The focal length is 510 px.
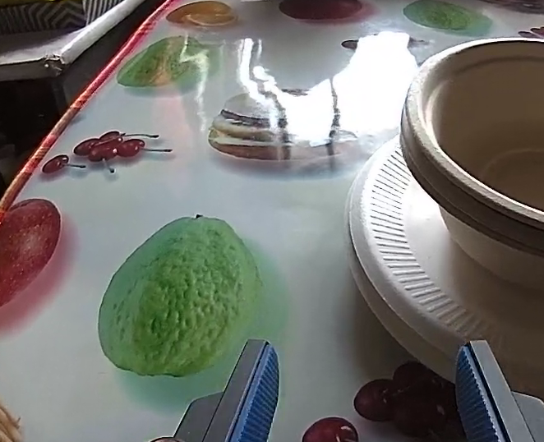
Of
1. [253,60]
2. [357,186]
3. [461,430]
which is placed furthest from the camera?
[253,60]

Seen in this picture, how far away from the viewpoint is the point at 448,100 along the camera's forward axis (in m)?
0.203

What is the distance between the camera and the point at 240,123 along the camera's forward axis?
0.319 m

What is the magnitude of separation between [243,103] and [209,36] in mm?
131

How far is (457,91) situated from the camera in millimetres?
207

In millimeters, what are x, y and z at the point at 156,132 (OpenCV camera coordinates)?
(-76, -57, 320)

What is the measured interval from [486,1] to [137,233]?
46.1cm

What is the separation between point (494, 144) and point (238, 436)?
18.7 centimetres

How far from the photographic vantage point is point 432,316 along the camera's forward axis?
0.170m

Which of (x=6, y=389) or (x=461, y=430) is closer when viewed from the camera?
(x=461, y=430)

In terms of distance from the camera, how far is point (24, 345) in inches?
8.14

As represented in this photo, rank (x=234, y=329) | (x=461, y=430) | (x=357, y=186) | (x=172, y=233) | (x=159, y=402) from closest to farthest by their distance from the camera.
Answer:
1. (x=461, y=430)
2. (x=159, y=402)
3. (x=234, y=329)
4. (x=357, y=186)
5. (x=172, y=233)

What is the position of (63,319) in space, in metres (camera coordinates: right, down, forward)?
(-0.097, 0.044, 0.216)

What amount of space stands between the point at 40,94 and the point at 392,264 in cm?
49.8

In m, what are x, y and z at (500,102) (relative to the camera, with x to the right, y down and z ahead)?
(0.106, -0.057, 0.215)

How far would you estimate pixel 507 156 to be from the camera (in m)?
0.218

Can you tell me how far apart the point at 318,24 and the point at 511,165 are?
0.907ft

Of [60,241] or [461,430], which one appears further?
[60,241]

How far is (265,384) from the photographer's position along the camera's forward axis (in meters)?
0.111

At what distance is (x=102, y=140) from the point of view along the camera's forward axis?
317 mm

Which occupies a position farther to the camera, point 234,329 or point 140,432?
point 234,329

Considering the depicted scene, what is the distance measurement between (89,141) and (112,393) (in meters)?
0.186

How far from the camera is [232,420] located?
91 millimetres
